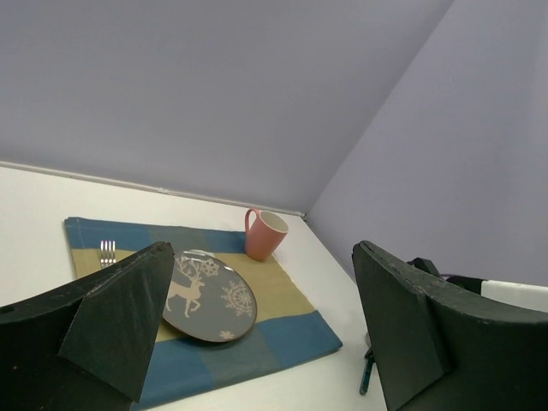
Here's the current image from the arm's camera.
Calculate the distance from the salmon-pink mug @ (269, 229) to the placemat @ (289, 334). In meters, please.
Around 0.232 m

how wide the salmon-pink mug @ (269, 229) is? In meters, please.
Around 0.096 m

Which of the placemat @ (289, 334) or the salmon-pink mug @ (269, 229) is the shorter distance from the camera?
The placemat

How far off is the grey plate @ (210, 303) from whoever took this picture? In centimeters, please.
Around 60.3 cm

